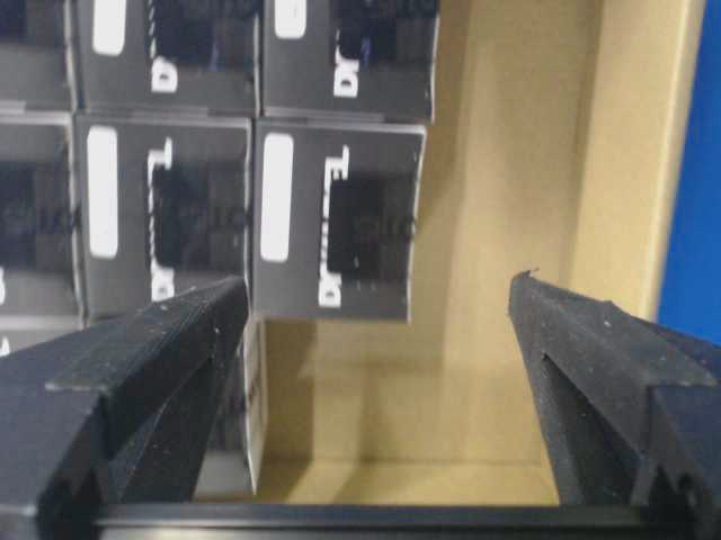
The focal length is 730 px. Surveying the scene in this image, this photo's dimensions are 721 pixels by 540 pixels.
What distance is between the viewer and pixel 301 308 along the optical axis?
216 mm

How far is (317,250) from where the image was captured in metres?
0.211

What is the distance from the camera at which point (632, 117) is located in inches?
8.30

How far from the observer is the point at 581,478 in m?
0.121

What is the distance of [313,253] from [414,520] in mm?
142

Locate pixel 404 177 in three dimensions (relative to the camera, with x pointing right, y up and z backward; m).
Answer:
(0.014, 0.029, -0.206)

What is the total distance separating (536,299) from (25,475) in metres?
0.094

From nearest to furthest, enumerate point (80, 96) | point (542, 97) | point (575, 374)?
point (575, 374) → point (80, 96) → point (542, 97)

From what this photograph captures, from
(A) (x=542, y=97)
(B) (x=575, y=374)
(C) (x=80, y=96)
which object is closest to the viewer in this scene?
(B) (x=575, y=374)

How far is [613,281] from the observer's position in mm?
226

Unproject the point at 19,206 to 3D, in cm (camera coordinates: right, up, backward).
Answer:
(-9.4, 2.1, -20.5)

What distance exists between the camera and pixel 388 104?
7.86 inches

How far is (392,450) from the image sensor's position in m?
0.291

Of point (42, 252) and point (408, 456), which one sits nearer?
point (42, 252)

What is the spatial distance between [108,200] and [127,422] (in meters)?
0.126

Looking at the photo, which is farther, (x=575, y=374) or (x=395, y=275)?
(x=395, y=275)

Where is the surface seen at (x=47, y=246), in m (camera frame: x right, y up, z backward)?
(-0.088, 0.010, -0.209)

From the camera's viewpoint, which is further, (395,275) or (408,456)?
(408,456)

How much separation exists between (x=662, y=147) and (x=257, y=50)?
110 millimetres

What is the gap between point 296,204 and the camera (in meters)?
0.207

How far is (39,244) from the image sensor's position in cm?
20.9

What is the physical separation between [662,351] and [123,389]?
72 millimetres

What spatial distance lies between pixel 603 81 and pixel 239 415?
156 millimetres
